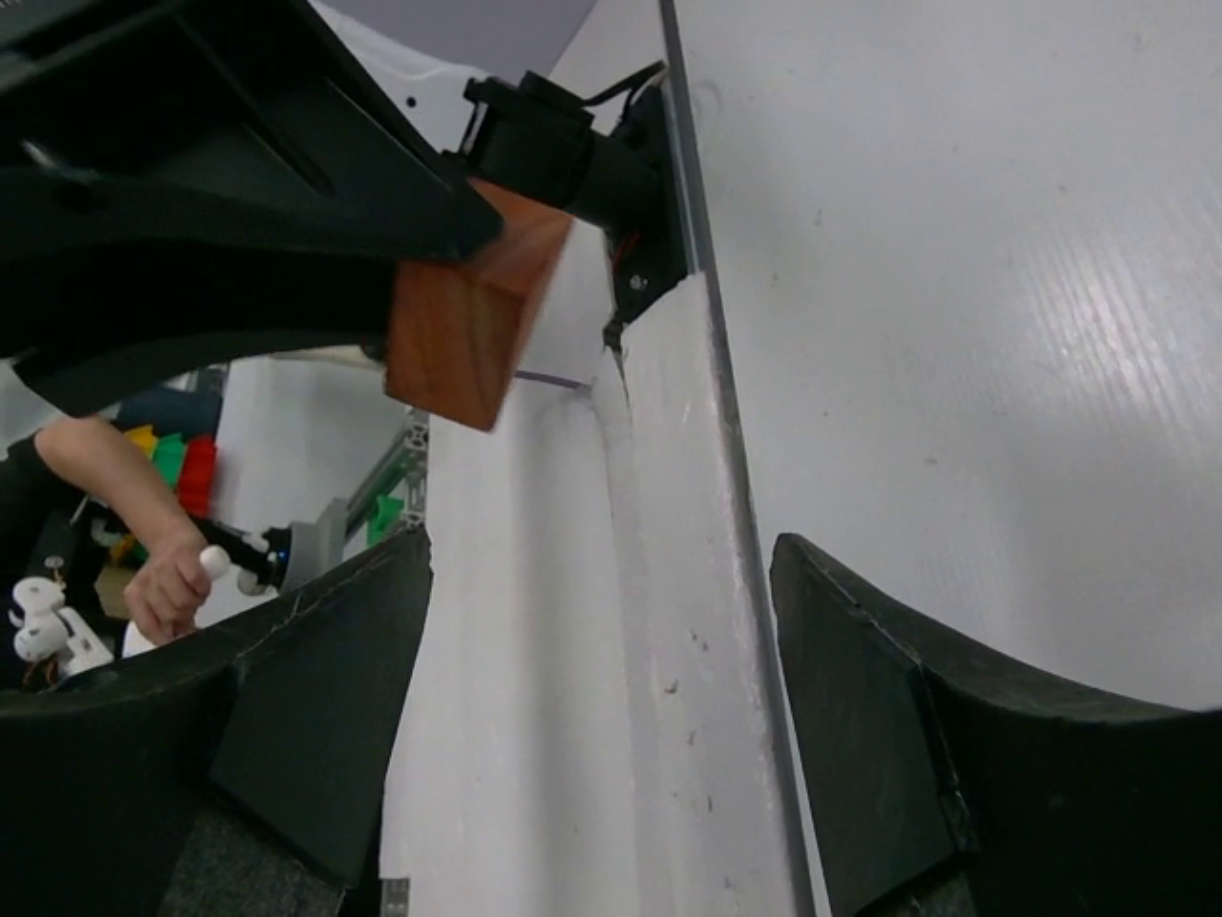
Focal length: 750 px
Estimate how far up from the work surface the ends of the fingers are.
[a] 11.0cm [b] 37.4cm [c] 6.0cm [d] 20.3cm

[d] 20.3cm

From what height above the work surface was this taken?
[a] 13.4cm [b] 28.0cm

[b] 28.0cm

